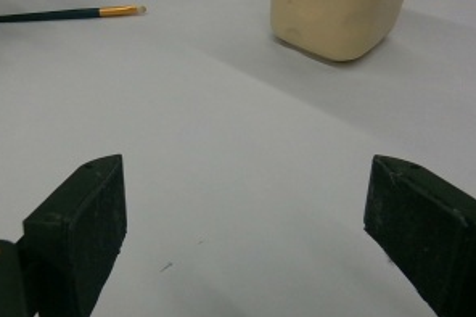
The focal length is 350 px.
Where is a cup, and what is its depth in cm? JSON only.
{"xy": [336, 4], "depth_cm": 22.7}
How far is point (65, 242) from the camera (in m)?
0.064
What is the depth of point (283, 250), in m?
0.161
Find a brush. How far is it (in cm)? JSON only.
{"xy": [63, 15], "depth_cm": 33.3}
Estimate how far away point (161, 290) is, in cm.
15.0
